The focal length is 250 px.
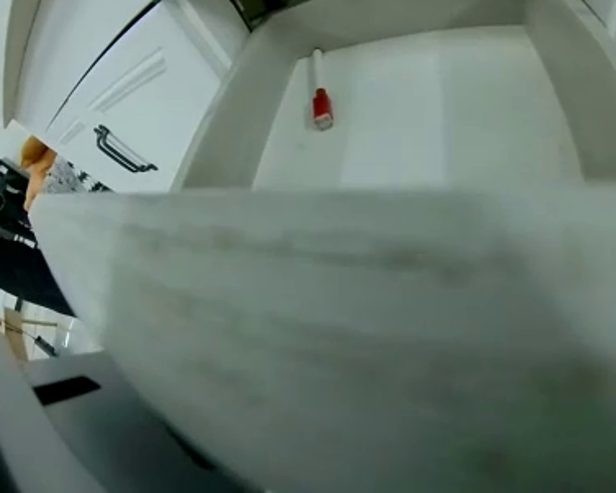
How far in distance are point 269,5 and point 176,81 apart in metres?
0.438

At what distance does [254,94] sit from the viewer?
0.187m

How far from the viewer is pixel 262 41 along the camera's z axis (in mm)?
180

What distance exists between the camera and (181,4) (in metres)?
0.126

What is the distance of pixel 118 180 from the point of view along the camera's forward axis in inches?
21.43

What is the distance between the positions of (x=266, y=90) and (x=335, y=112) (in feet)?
0.233

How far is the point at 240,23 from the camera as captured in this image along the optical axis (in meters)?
0.176

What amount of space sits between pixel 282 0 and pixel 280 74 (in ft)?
1.459

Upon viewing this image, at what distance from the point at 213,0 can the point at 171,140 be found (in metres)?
0.205

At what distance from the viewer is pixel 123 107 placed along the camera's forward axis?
25.4cm

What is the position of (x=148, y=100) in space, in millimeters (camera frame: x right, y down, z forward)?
(-193, -158, 235)

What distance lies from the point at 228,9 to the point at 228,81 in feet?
0.274

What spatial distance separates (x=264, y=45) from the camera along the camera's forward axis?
182mm

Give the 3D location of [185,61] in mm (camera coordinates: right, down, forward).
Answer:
(-115, -156, 172)

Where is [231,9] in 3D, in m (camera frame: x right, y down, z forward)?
(-0.081, -0.214, 0.164)

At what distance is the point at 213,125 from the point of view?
0.162 meters

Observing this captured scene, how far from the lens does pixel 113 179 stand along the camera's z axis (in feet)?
1.783
